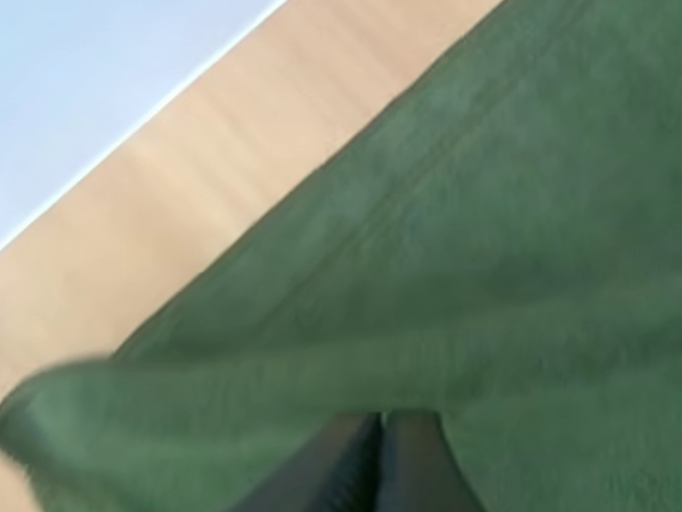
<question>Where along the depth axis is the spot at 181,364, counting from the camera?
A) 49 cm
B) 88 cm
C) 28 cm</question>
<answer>C)</answer>
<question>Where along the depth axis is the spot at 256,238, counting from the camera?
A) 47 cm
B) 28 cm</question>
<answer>B)</answer>
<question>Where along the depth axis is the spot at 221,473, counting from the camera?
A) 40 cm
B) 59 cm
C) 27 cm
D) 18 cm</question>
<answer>C)</answer>
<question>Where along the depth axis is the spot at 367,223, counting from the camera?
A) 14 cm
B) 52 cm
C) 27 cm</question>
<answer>C)</answer>
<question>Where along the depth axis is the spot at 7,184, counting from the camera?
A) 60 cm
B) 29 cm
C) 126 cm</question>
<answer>B)</answer>
